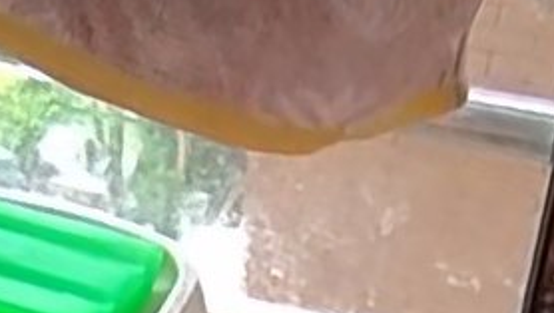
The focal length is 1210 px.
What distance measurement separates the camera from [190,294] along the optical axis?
1.434 ft

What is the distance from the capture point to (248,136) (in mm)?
385

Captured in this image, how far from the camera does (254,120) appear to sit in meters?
0.379

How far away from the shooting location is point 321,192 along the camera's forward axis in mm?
450

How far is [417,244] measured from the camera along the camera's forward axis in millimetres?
450

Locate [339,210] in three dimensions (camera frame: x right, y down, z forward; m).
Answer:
(0.023, 0.020, 0.451)

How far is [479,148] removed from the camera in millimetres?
427

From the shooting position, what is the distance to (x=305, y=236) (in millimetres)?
459

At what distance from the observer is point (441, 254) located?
17.71 inches

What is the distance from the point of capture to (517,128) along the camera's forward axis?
42.3 cm

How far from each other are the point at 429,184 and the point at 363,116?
67 mm

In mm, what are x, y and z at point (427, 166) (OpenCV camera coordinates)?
(54, 4, 435)

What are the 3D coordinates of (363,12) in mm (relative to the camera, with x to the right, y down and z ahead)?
(25, -41, 352)
